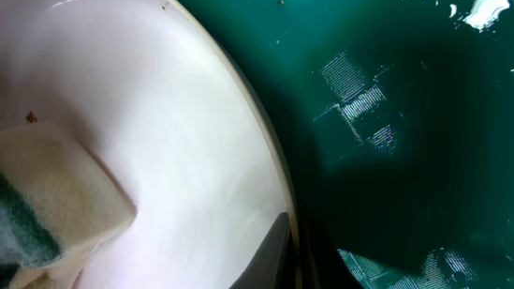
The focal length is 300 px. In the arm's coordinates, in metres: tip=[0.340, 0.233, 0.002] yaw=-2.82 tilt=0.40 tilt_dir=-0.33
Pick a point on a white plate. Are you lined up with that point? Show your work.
White plate: at (117, 68)
Where the gripper would land: (302, 221)
Gap right in the image ≈ -0.076 m
Gap up in the image ≈ 0.048 m
Image right, in the arm's axes = (cos(yaw), sin(yaw)) = (cos(-2.82), sin(-2.82)) = (-0.949, -0.316)
Image up, in the arm's axes = (-sin(yaw), cos(yaw)) = (0.316, -0.949)
Move = gap right * image right + gap up * image up = -0.076 * (-0.949, -0.316) + 0.048 * (0.316, -0.949) = (0.087, -0.022) m
New position = tip + move = (0.340, 0.233) + (0.087, -0.022) = (0.427, 0.211) m
Distance to move = sqrt(0.087^2 + (-0.022)^2) = 0.090 m
Lined up (within 0.02 m)? 0.090 >= 0.02, so no
